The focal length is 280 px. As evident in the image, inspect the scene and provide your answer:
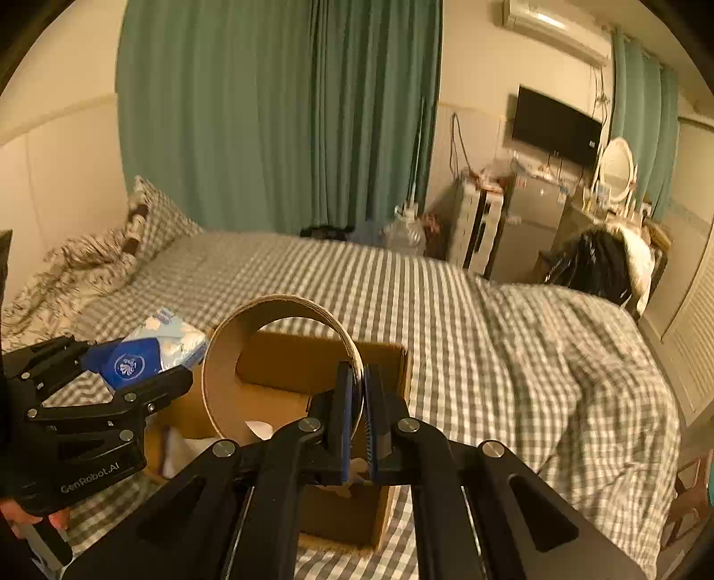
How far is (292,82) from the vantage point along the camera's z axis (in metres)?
1.380

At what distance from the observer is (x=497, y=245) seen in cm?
162.5

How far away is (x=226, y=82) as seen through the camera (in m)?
0.860

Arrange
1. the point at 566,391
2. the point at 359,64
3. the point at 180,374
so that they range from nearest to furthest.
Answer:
the point at 180,374
the point at 566,391
the point at 359,64

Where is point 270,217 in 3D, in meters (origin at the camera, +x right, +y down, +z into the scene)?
(-0.542, -0.511, 1.620)

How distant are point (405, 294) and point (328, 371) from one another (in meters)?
0.244

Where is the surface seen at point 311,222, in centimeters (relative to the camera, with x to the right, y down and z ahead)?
(-38.9, -65.7, 228.8)

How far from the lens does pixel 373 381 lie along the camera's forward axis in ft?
0.350

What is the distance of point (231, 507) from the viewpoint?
0.049 metres

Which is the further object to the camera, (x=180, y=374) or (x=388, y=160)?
(x=388, y=160)

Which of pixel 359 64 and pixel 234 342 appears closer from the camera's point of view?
pixel 234 342

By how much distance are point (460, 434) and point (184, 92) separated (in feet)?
4.404

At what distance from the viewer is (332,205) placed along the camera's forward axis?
222.9 centimetres

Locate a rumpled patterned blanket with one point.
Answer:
[67, 268]

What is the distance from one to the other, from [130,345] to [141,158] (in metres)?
0.924

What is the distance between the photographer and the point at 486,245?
1607 mm

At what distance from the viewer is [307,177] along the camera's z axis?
202.4cm

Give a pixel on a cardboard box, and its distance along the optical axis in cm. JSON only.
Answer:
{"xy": [286, 357], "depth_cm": 28.7}

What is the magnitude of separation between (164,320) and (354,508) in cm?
23.9
